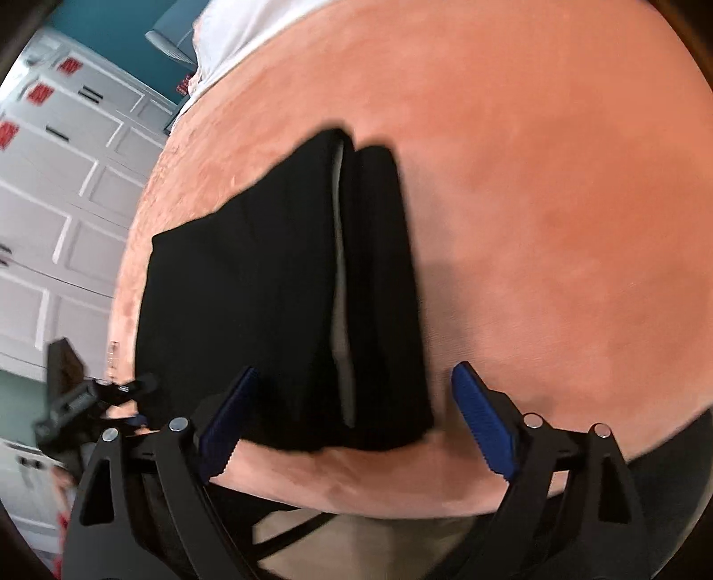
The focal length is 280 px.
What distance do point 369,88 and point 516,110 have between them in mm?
149

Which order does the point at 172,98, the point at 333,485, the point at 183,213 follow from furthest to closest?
the point at 172,98, the point at 183,213, the point at 333,485

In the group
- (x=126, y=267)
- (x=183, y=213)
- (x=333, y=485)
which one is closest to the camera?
(x=333, y=485)

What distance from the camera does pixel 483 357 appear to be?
11.9cm

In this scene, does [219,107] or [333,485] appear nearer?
[333,485]

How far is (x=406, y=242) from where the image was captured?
135 mm

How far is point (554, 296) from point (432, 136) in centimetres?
13.3

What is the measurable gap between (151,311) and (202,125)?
1.781 feet

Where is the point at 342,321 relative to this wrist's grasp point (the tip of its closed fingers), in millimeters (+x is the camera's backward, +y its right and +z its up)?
(-1, -7, 23)

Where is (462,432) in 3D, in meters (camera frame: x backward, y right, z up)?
(-0.113, 0.052, -0.068)

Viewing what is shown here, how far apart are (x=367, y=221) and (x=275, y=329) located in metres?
0.073

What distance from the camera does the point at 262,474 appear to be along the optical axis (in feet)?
0.521

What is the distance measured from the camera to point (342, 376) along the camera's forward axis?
0.413 feet

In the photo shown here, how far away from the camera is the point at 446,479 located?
109 millimetres

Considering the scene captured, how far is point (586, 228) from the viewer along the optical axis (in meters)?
0.104

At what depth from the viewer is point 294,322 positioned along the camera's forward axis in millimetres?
134

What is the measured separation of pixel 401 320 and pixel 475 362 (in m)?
0.043

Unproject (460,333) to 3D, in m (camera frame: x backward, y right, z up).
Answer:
(-0.128, 0.052, -0.020)

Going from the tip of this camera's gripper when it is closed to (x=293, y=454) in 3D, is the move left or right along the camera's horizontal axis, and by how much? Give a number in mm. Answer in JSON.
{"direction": "left", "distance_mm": 41}

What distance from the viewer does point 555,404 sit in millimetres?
95

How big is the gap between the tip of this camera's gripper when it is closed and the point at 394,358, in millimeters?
20

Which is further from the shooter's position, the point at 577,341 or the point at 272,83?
the point at 272,83

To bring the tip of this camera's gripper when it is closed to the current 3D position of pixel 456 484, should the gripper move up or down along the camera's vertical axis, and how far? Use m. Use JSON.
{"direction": "down", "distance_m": 0.059}

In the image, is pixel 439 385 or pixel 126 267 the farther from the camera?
pixel 126 267

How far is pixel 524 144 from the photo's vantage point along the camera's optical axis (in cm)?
13.0

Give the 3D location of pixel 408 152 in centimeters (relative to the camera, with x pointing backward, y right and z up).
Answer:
(-17.1, 3.7, 9.8)

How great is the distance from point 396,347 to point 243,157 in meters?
0.301
